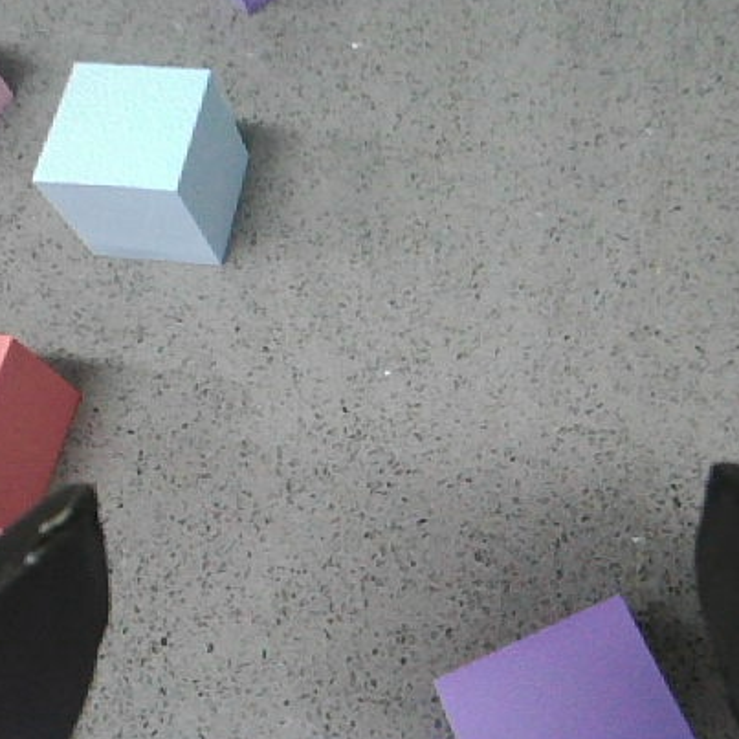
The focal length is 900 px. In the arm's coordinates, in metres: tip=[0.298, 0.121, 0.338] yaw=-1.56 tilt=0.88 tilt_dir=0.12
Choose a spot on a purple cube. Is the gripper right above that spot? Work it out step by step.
Purple cube: pixel (573, 699)
Where the gripper would land: (491, 691)
Error right in the image ≈ 0.023 m
Error up in the image ≈ -0.002 m
Image right, in the arm's axes = (cos(yaw), sin(yaw)) = (cos(-1.56), sin(-1.56)) = (0.011, -1.000)
Image up, in the arm's axes = (-sin(yaw), cos(yaw)) = (1.000, 0.011)
Move = error right * image right + error up * image up = 0.023 * (0.011, -1.000) + (-0.002) * (1.000, 0.011) = (-0.002, -0.023) m
Target = tip + move = (0.298, 0.121) + (-0.002, -0.023) = (0.296, 0.098) m
Distance to move = sqrt((-0.002)^2 + (-0.023)^2) = 0.023 m
Lined up (within 0.02 m)? 0.023 >= 0.02, so no
